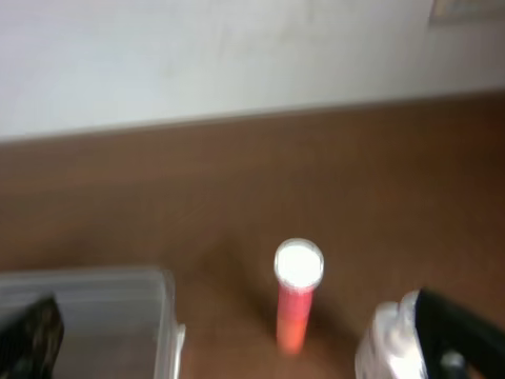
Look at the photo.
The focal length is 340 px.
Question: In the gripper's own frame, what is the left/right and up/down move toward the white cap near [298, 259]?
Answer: right by 5.2 centimetres; down by 7.6 centimetres

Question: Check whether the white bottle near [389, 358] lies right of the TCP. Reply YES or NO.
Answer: YES

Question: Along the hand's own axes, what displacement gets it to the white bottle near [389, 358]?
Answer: right by 11.2 centimetres; down by 12.9 centimetres; forward by 9.0 centimetres

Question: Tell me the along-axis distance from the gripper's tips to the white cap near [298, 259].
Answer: 12.9 centimetres

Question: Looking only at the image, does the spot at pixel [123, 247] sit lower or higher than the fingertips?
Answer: higher

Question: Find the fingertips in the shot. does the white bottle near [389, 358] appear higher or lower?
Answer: lower

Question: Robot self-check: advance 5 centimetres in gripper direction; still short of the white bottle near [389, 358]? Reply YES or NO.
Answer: YES

